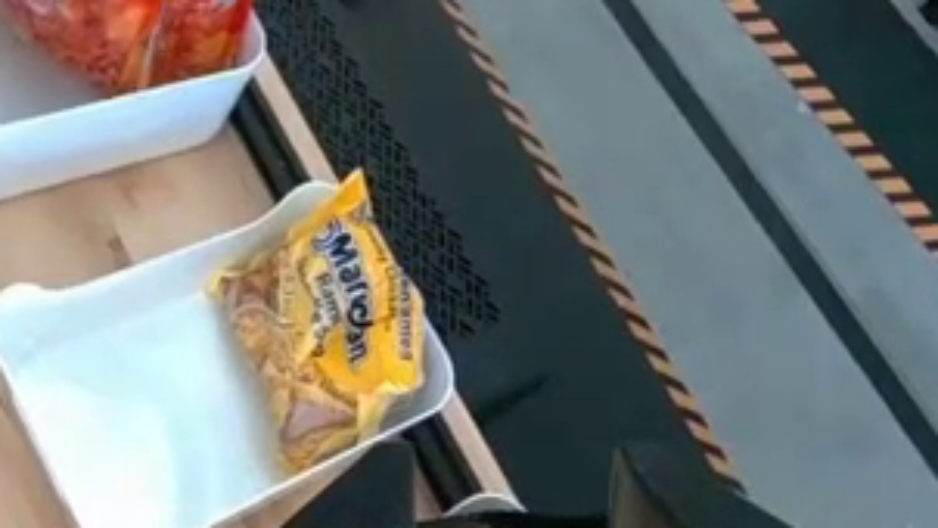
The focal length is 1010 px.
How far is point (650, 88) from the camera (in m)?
2.003
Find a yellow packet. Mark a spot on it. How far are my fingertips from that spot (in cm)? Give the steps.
Where the fingertips would meet: at (524, 486), depth: about 10.9 cm
Yellow packet: at (324, 305), depth: about 49.7 cm
Forward = object depth - fingertip depth = 49.7 - 10.9 = 38.8 cm
Right of the fingertips: about -6.1 cm
Down from the fingertips: about -2.3 cm
Straight-line distance = sqrt(forward^2 + right^2 + down^2) = sqrt(38.8^2 + (-6.1)^2 + (-2.3)^2) = 39.3 cm
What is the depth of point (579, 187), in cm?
183.3
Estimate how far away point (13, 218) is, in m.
0.548
